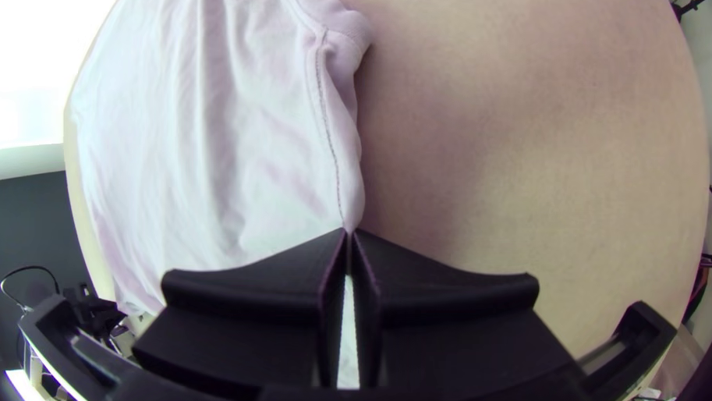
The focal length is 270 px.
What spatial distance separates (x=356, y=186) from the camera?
0.372 feet

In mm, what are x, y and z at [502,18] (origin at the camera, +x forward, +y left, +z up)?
(102, -80, 93)

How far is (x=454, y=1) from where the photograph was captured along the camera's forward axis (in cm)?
10.8

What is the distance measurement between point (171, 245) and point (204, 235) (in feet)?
0.207

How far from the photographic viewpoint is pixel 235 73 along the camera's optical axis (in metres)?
0.148

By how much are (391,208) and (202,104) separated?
0.144 metres

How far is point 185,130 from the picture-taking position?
0.585ft

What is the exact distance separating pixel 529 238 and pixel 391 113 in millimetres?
102

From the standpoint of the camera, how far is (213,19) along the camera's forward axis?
0.496 ft

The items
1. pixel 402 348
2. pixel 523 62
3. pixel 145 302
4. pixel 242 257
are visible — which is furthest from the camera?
pixel 145 302

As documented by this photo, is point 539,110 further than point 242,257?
No

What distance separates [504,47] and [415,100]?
58mm

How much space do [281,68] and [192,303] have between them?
0.446 ft

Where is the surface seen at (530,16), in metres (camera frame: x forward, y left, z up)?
(0.096, -0.097, 0.095)

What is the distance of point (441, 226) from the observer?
0.454 feet

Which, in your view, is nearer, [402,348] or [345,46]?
[402,348]

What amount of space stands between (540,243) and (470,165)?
6.2cm

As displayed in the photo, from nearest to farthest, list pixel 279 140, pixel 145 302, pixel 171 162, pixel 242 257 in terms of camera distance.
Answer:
pixel 279 140, pixel 242 257, pixel 171 162, pixel 145 302

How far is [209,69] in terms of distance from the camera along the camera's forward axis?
15.3 cm

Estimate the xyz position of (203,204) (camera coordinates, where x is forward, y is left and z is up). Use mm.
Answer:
(171, 109, -5)

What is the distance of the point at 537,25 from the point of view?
96 mm

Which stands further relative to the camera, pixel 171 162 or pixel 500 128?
pixel 171 162

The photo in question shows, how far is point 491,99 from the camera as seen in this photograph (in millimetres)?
116
